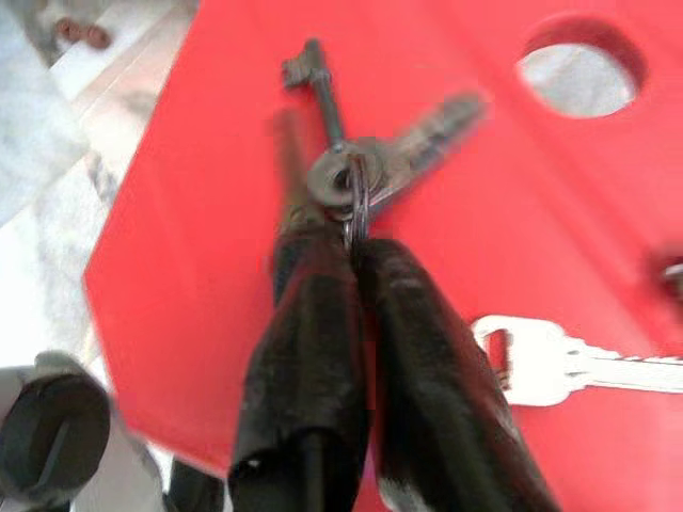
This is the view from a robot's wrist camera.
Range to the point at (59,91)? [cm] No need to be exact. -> ~84 centimeters
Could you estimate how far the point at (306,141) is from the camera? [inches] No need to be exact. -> ~5 inches
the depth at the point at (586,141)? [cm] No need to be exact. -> ~11 centimeters
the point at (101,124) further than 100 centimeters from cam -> nope
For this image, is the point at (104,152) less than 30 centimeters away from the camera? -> nope
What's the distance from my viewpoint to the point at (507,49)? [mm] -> ~117 millimeters
